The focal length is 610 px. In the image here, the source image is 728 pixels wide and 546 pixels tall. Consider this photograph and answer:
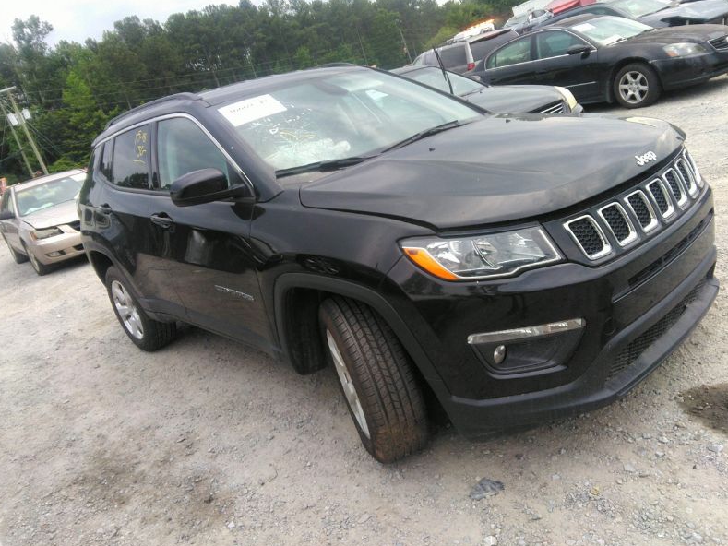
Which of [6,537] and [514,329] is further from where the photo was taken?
[6,537]

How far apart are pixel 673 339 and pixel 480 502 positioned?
103 centimetres

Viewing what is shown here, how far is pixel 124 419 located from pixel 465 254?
2859 mm

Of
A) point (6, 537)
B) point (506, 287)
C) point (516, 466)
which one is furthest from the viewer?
point (6, 537)

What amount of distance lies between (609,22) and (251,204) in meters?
9.26

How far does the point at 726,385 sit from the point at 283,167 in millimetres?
2269

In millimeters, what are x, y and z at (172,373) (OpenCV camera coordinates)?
(-1411, 736, 4523)

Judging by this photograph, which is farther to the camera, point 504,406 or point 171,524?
point 171,524

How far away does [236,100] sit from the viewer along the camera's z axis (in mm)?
3423

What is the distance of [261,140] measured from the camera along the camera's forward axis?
10.3 feet

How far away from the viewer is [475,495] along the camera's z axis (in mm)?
2509

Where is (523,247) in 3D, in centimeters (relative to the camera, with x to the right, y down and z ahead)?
(56, -9, 216)

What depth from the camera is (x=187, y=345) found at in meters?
4.95

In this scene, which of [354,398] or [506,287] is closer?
[506,287]

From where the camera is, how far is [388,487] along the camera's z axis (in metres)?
2.68

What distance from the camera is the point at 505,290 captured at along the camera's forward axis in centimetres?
213

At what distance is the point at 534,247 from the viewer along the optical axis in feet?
7.08

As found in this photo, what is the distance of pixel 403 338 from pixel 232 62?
253 feet

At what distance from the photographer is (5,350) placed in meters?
6.25

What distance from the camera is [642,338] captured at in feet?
7.92

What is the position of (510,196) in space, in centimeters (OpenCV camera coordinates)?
(53, -28, 222)

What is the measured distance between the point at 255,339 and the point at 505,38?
46.8 feet

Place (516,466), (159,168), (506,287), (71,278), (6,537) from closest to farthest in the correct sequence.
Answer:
1. (506,287)
2. (516,466)
3. (6,537)
4. (159,168)
5. (71,278)
